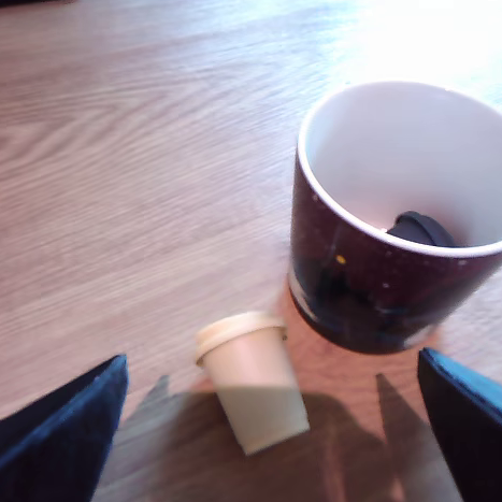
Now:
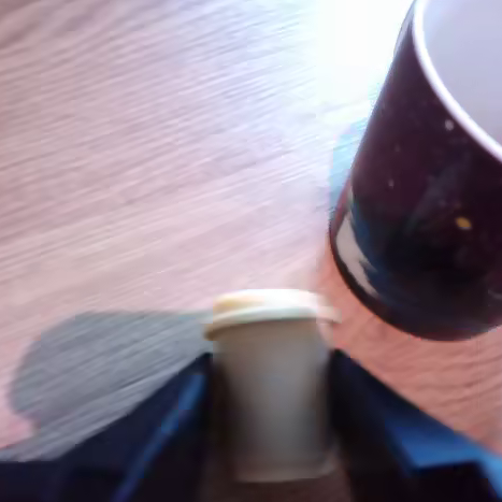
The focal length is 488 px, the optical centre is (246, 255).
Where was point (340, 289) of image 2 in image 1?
[295, 317]
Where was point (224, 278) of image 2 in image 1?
[205, 314]
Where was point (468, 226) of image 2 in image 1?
[343, 261]
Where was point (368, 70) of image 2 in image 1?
hidden
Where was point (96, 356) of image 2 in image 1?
hidden
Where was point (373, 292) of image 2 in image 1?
[315, 318]
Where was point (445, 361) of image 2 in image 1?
[377, 370]
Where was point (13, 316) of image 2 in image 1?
[52, 346]
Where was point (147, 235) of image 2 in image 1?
[149, 285]
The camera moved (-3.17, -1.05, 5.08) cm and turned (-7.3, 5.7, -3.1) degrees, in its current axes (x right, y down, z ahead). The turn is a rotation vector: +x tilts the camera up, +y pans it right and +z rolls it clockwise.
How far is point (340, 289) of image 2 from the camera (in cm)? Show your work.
In image 1: (295, 317)
Lens distortion: small
With the camera's turn undone = (295, 317) rotated by (7.3, -5.7, 3.1) degrees = (244, 256)
Shift in x = 244 - 340 = -96 px
Pixels from centre = 244 - 246 = -2 px
Depth = (focal length * move right - pixels from centre * move ahead) / shift = (488 * (-3.17) - (-2) * 5.08) / (-96) = (-1546.96 - (-10.16)) / (-96) = -1536.8 / (-96) = 16.0 cm
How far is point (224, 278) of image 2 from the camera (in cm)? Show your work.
In image 1: (205, 314)
Lens distortion: small
With the camera's turn undone = (205, 314) rotated by (7.3, -5.7, 3.1) degrees = (154, 248)
Shift in x = 154 - 224 = -70 px
Pixels from centre = 154 - 246 = -92 px
Depth = (focal length * move right - pixels from centre * move ahead) / shift = (488 * (-3.17) - (-92) * 5.08) / (-70) = (-1546.96 - (-467.36)) / (-70) = -1079.6 / (-70) = 15.4 cm
